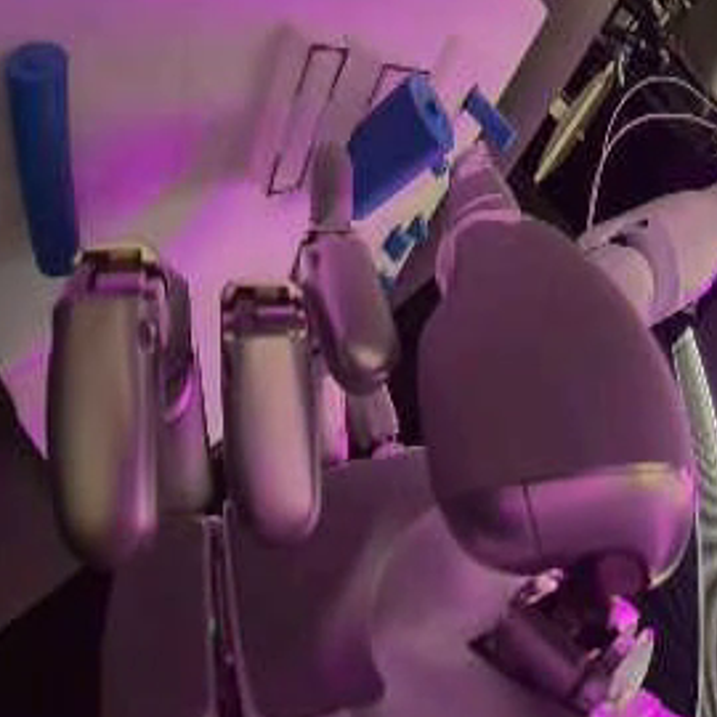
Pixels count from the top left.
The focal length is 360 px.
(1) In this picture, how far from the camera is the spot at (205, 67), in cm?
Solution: 8.7 cm
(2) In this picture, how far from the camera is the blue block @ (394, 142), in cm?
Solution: 13.0 cm
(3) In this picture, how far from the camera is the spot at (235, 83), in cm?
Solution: 9.8 cm
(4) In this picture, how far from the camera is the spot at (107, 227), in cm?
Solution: 10.1 cm
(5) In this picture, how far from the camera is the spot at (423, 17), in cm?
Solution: 13.2 cm
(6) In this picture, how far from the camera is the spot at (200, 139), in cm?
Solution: 10.5 cm
